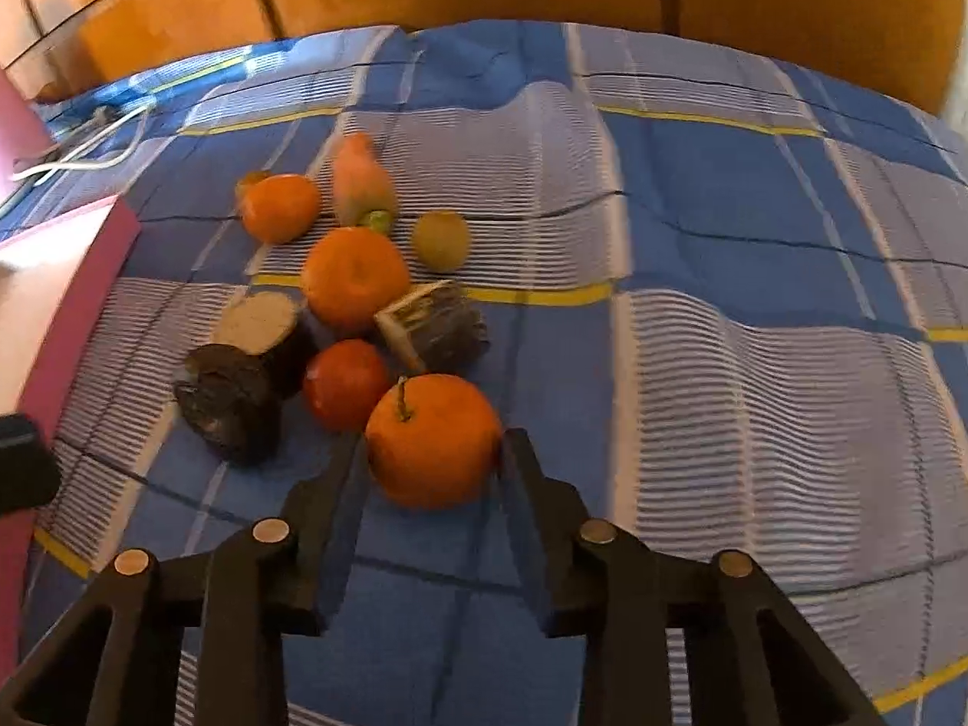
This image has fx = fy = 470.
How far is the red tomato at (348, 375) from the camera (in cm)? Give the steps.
Actual span ≈ 2.9 cm
Edge pixels: (320, 420), (369, 344)
Span in pixels = sqrt((369 - 320)^2 + (420 - 344)^2) = 90 px
Distance from the camera = focal length * actual span / span in pixels = 470 * 2.9 / 90 = 15.1 cm
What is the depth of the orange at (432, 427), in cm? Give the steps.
Actual span ≈ 3.6 cm
Edge pixels: (424, 375), (445, 506)
Span in pixels = sqrt((445 - 424)^2 + (506 - 375)^2) = 133 px
Distance from the camera = focal length * actual span / span in pixels = 470 * 3.6 / 133 = 12.7 cm
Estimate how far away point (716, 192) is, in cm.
20.3
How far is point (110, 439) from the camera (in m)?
0.165
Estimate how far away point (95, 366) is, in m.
0.195
